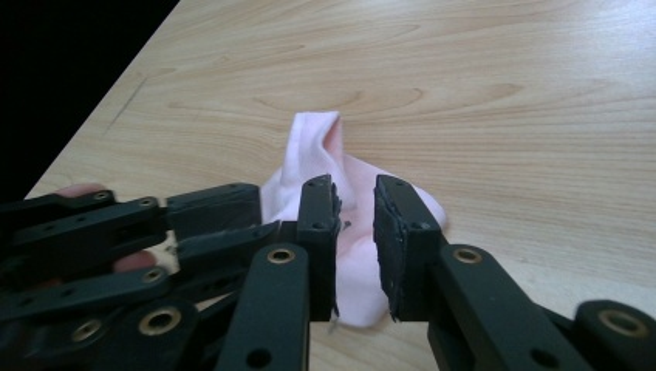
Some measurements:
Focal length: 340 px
Seen from the camera, which is farther off, the spot at column 129, row 169 or the spot at column 71, row 172?
Answer: The spot at column 71, row 172
Give me the range from the camera to the spot at column 574, row 121.
Answer: Approx. 0.151 meters
From where this photo was taken, how far away is the spot at column 234, row 81?
Answer: Approx. 0.305 meters
Find the distance between the spot at column 217, row 231 and the camera.
Answer: Approx. 0.137 meters
Tell me how far into the scene the spot at column 645, row 255 sits, measured from the camera.
Answer: Approx. 0.116 meters
Quick one: depth of the spot at column 172, row 124?
Answer: Approx. 0.312 meters
